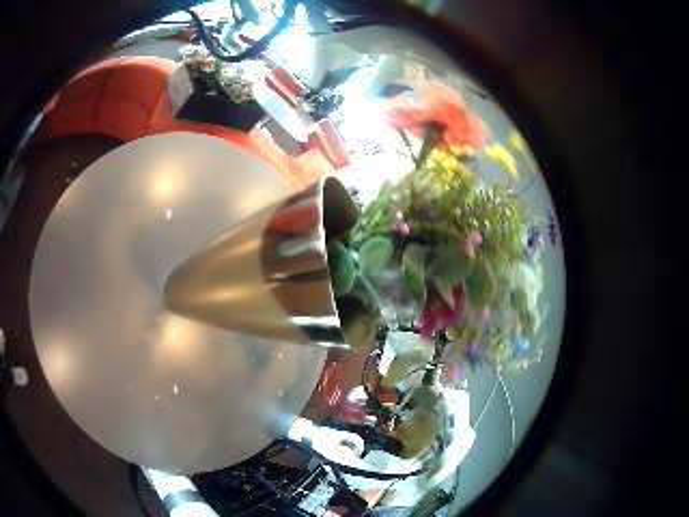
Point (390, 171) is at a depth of 202.0cm.
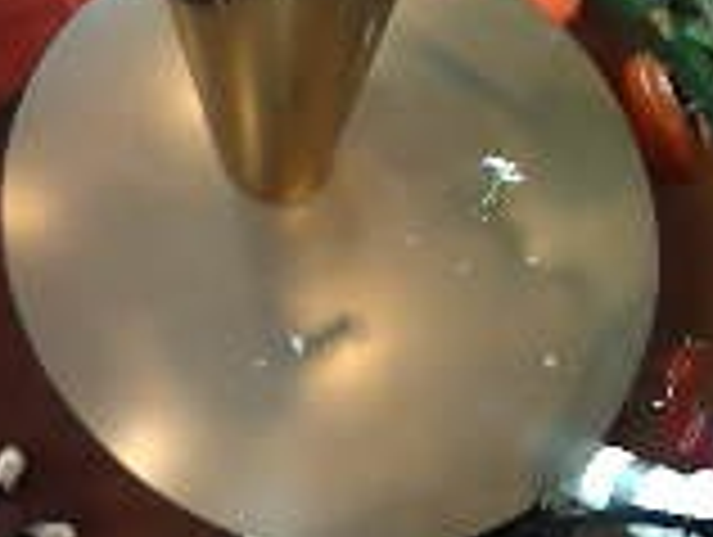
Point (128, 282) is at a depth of 26.7cm.
